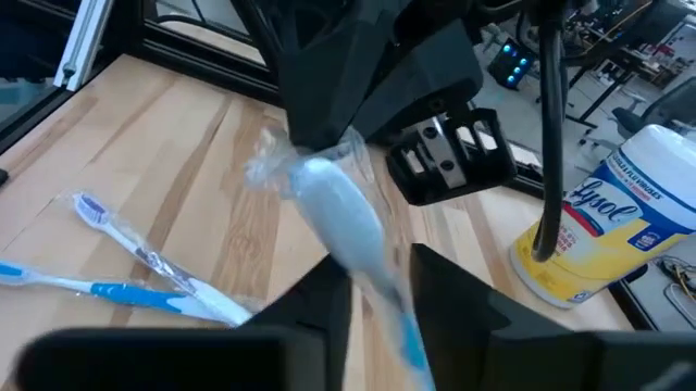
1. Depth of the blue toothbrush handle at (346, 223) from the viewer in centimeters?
7.8cm
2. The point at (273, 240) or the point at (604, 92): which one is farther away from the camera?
the point at (604, 92)
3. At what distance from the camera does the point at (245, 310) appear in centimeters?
27.1cm
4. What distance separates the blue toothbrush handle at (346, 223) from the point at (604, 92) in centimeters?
574.6cm
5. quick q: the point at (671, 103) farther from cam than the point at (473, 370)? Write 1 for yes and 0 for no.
1
